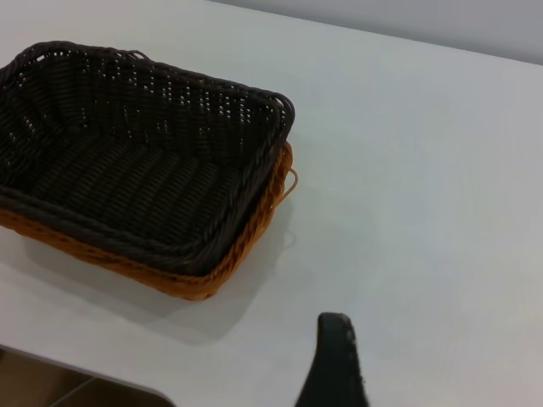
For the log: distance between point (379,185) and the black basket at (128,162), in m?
approx 0.287 m
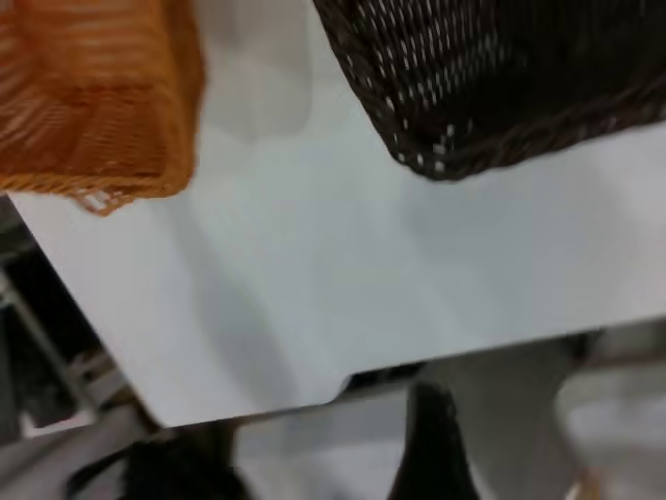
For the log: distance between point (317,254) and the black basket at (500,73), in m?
approx 0.248 m
